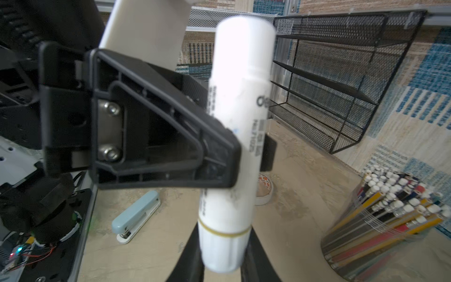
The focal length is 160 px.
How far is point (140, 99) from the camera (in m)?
0.065
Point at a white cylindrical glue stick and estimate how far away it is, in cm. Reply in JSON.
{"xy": [240, 84], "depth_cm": 5.4}
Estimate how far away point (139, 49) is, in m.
0.103
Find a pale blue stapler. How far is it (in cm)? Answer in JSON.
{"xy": [130, 220], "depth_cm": 31.4}
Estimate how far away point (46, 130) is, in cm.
7.4
